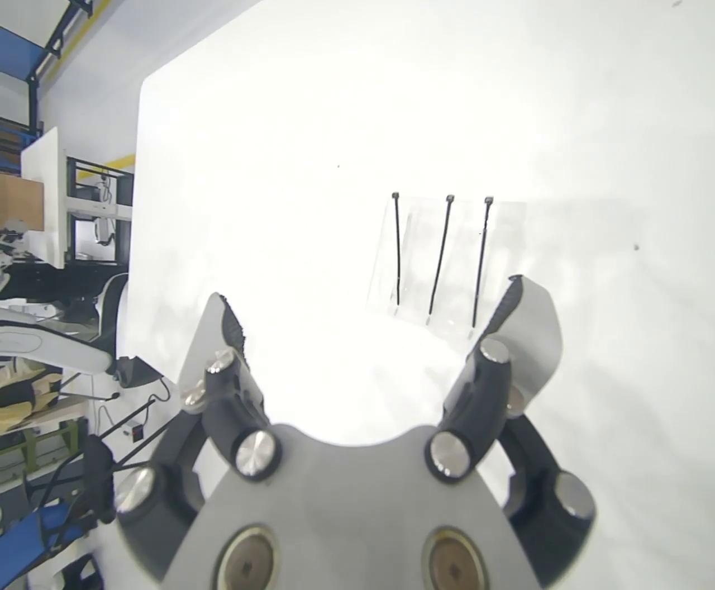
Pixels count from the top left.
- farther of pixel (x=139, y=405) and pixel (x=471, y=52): pixel (x=139, y=405)
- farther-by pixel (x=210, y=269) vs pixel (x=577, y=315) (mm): 226
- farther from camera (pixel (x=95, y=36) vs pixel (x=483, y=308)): pixel (x=95, y=36)
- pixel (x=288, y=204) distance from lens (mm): 307
